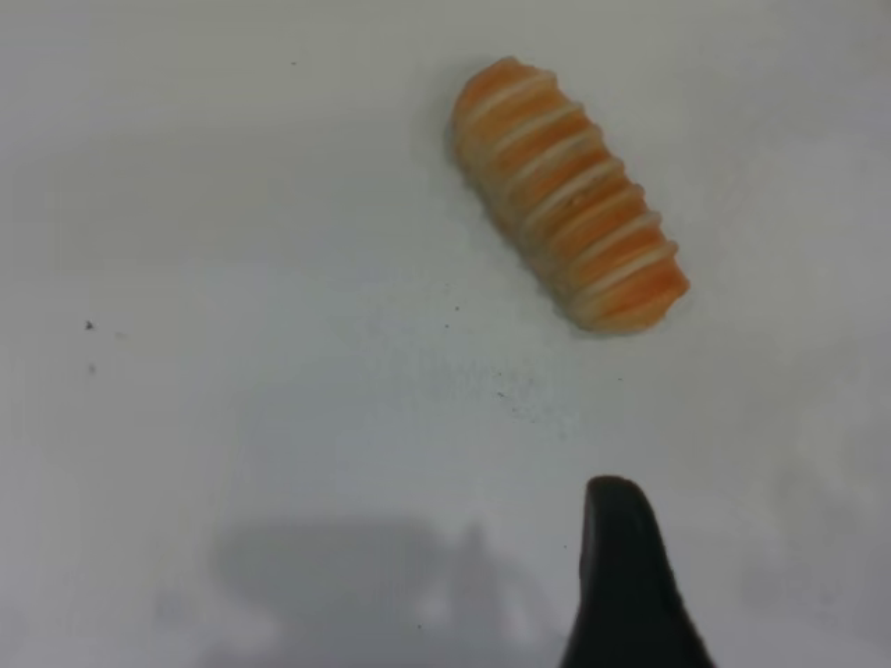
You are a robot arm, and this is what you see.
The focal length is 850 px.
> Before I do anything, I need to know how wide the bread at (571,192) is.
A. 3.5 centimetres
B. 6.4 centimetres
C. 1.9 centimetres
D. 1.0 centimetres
B
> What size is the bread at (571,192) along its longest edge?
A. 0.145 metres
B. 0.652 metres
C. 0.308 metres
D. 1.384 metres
A
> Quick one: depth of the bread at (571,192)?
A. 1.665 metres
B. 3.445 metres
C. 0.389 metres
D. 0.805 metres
C
